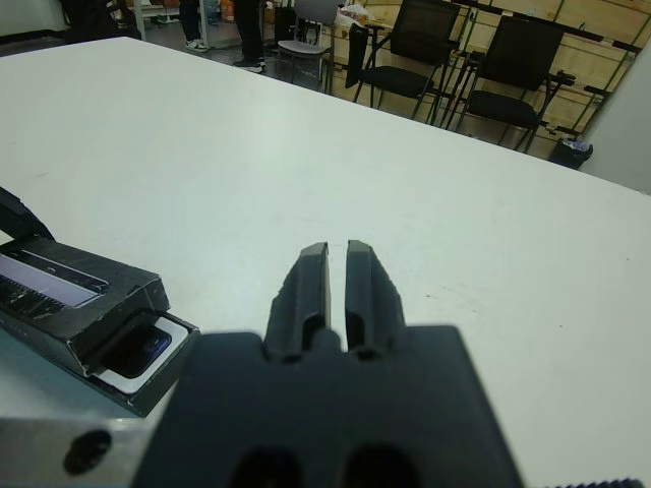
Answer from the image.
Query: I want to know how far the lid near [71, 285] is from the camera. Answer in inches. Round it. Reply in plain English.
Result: Around 6 inches.
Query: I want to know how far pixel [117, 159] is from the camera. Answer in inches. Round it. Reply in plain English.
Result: Around 13 inches.
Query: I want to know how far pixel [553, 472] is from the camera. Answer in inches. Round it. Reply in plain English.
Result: Around 6 inches.
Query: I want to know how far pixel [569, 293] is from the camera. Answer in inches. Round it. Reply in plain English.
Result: Around 10 inches.
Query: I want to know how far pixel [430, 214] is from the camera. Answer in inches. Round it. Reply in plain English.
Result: Around 13 inches.
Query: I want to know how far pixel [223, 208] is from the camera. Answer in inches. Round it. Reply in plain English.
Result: Around 11 inches.
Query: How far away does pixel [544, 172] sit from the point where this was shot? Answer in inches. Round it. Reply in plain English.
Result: Its depth is about 18 inches.
